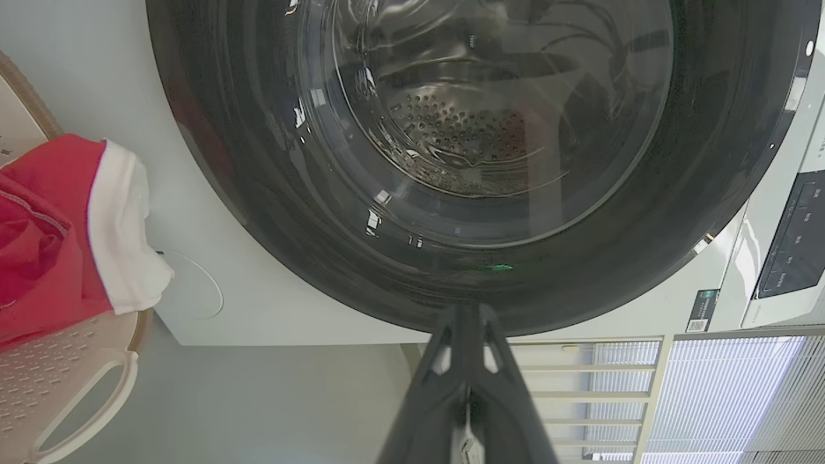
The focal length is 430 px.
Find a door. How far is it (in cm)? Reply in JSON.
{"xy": [255, 202], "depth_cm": 34.4}
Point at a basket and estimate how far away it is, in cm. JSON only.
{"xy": [10, 371], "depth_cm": 31.7}
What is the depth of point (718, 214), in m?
0.335
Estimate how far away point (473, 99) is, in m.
0.358
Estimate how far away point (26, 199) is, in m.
0.253
